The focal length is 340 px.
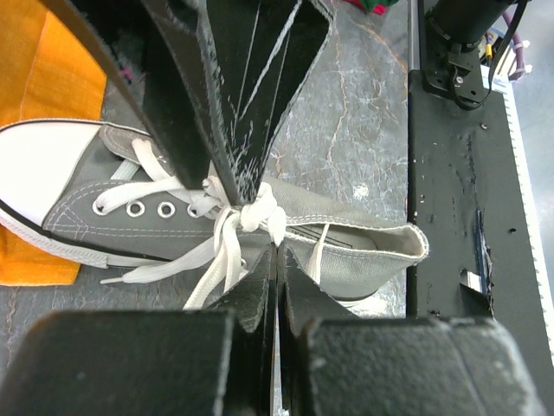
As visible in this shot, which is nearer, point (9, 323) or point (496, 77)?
point (9, 323)

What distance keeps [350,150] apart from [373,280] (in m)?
0.135

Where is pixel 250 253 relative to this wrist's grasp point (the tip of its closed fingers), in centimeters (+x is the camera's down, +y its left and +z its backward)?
(0.5, 1.6, -3.6)

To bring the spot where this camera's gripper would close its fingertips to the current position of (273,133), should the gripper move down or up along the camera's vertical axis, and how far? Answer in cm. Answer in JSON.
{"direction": "up", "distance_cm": 4.9}

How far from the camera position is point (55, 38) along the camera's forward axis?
0.228 metres

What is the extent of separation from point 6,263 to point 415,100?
1.167 ft

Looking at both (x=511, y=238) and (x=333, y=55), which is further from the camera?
(x=333, y=55)

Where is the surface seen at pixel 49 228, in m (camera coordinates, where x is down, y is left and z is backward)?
(0.010, 0.122, -0.176)

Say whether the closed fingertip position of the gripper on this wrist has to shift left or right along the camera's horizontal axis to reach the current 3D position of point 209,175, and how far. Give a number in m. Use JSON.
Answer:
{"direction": "left", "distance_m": 0.037}

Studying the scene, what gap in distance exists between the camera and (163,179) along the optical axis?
0.174 meters

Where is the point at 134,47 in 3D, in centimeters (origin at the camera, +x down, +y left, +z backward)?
(-4.4, 4.0, -9.1)

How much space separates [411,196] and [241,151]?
0.208 m

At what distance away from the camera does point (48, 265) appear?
0.645 feet

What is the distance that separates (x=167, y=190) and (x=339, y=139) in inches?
6.73

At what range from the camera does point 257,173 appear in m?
0.140

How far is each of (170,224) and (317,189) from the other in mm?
125

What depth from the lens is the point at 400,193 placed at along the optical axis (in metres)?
0.289

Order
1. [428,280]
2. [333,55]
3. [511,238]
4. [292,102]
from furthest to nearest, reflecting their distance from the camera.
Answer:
[333,55]
[511,238]
[428,280]
[292,102]

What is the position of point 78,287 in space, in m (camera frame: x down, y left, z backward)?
(0.047, 0.122, -0.201)

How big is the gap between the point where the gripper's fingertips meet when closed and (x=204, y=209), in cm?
5.0

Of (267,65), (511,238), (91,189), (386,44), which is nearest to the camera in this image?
(267,65)

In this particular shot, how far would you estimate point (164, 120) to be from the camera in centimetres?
10.9

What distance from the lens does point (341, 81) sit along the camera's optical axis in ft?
1.066

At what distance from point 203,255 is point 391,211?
0.167 meters

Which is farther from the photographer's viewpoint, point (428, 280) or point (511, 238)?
point (511, 238)

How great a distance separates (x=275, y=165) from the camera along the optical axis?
269 millimetres

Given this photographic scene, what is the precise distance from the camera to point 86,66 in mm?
241
